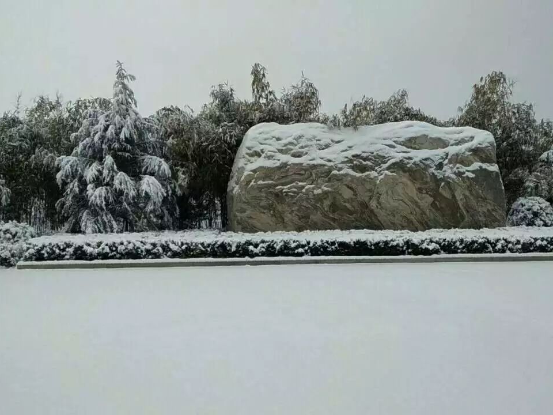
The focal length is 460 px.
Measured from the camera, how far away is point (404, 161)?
11329 mm

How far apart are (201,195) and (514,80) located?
30.2ft

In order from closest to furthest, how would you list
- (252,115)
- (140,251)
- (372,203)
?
(140,251) → (372,203) → (252,115)

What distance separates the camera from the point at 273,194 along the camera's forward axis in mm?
11109

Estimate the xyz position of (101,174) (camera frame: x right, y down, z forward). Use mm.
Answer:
(-4511, -851, 11739)

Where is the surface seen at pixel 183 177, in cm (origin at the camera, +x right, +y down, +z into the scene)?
(-266, -85, 1308)

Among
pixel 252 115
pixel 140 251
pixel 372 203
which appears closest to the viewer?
pixel 140 251

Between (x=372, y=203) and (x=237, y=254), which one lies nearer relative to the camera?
(x=237, y=254)

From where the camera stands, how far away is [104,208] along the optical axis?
11490mm

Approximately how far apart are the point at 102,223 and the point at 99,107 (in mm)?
3308

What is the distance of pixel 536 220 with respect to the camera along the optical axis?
12.8m

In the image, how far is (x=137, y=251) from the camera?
8473 mm

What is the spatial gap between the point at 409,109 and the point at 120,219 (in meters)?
10.5

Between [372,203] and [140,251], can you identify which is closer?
[140,251]

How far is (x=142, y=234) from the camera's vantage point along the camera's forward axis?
33.0 feet

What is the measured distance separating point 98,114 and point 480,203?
1015 centimetres

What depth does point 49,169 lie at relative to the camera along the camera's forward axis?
12.4 m

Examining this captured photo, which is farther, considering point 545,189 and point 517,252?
point 545,189

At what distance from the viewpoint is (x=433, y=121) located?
16.7 m

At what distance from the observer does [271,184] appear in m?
11.1

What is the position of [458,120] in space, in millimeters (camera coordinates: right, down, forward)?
(6601, -3150, 16692)

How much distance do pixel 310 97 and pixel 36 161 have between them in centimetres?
842

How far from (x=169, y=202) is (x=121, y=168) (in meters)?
1.57
